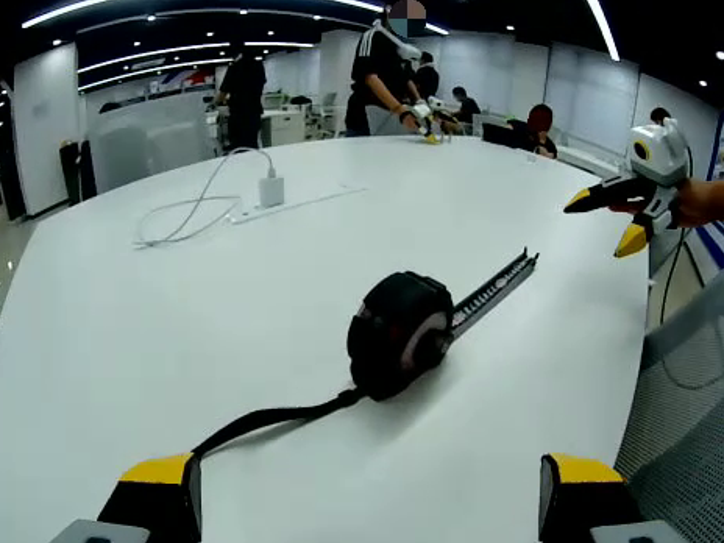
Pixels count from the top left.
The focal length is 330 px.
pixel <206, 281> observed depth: 36.7 centimetres.
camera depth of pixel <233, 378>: 24.7 centimetres.
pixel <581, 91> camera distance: 379.0 centimetres.
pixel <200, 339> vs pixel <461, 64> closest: Pixel <200, 339>.
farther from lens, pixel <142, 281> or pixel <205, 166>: Pixel <205, 166>.
